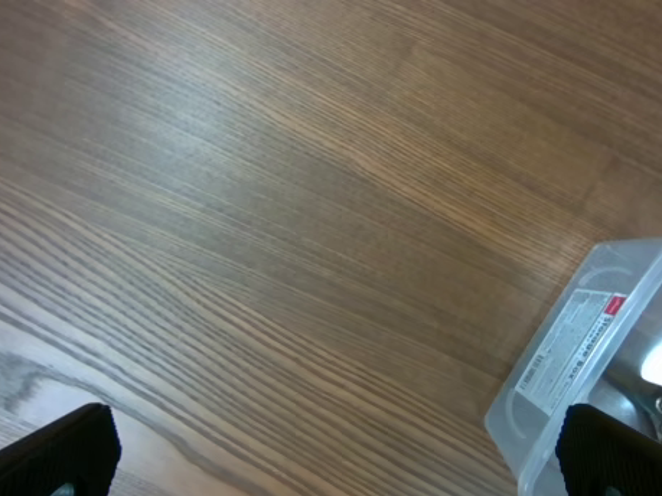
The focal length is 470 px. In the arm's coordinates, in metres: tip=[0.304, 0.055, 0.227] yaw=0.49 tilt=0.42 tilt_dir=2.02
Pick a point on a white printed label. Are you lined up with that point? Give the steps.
White printed label: pixel (573, 346)
Going straight down, the gripper lands at: (335, 294)
Gap right in the image ≈ 0.141 m
Gap up in the image ≈ -0.023 m
Image right, in the arm's axes = (cos(yaw), sin(yaw)) = (cos(0.49), sin(0.49)) = (0.882, 0.471)
Image up, in the arm's axes = (-sin(yaw), cos(yaw)) = (-0.471, 0.882)
Move = gap right · image right + gap up · image up = 0.141 · (0.882, 0.471) + (-0.023) · (-0.471, 0.882) = (0.135, 0.046) m
New position = tip + move = (0.304, 0.055) + (0.135, 0.046) = (0.439, 0.101) m
Length of the move = √(0.135² + 0.046²) = 0.143 m
Lined up (within 0.02 m)? 0.143 ≥ 0.02, so no
